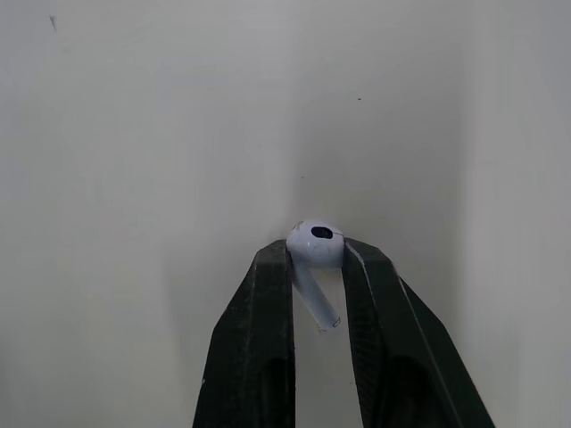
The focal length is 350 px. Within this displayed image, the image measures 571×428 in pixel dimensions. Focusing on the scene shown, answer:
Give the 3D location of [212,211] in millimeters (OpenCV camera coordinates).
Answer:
(-22, -1, 103)

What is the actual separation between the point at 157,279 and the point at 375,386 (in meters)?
0.072

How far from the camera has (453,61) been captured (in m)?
0.092

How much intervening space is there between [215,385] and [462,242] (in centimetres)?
8.0

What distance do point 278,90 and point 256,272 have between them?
5.0cm

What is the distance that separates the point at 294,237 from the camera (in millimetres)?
95

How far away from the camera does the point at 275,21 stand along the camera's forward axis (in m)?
0.091

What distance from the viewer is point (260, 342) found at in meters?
0.063

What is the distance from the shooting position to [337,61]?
0.304 feet

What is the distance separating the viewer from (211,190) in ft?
0.333

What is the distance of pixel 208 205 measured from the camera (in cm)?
10.2

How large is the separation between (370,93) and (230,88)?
0.038 metres

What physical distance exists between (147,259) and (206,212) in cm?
2.4

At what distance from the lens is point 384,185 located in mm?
99

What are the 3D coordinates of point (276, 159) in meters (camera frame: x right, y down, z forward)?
(-0.003, -0.016, 0.099)

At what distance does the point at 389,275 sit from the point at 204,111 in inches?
2.56

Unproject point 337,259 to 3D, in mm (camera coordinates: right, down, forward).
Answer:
(13, 12, 91)

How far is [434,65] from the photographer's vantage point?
0.092 meters
